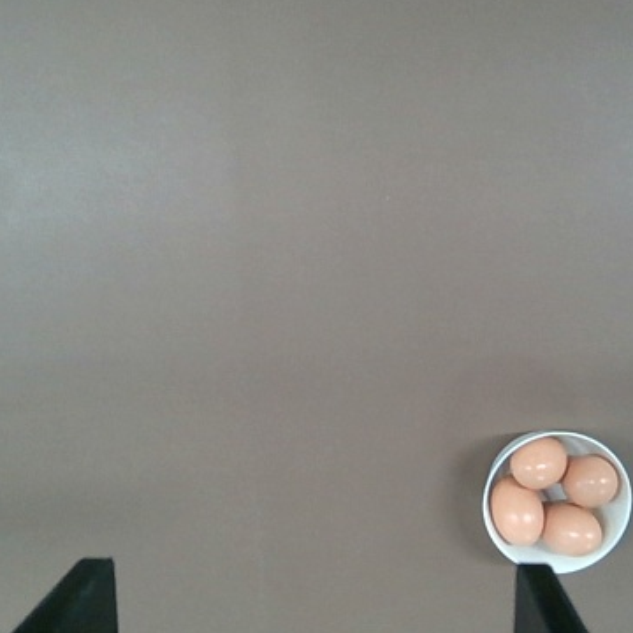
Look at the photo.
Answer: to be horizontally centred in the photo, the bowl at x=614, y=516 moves left.
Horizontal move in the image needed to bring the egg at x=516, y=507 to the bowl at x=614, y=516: right.
